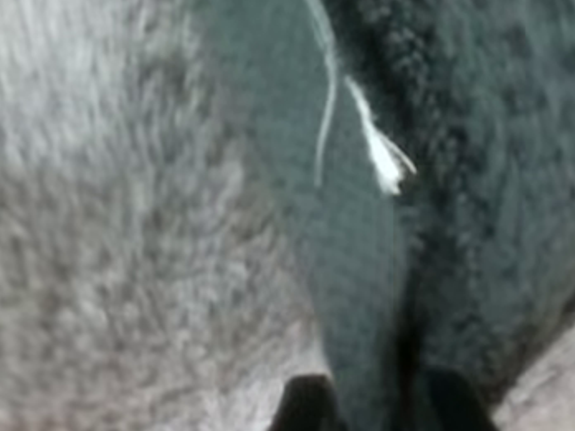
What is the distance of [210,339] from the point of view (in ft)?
0.455

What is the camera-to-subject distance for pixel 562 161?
119mm

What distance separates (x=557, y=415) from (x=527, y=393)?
0.017m

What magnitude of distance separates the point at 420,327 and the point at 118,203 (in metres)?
0.042

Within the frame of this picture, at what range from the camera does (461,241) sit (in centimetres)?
11.7

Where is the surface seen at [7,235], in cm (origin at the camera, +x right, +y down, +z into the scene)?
(-3.4, 0.2, 12.4)

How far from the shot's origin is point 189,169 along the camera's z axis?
0.131 meters

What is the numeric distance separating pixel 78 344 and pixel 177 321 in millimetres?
13

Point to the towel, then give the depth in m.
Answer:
(529, 32), 0.116 m

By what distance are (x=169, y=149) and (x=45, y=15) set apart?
0.022 meters

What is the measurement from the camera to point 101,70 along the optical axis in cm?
12.3

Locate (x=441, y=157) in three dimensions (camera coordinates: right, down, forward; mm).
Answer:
(18, -7, 115)

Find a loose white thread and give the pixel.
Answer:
(372, 152)

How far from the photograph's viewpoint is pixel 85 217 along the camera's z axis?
127 millimetres

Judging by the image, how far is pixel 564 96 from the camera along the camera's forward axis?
0.118m

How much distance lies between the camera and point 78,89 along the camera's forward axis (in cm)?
12.2
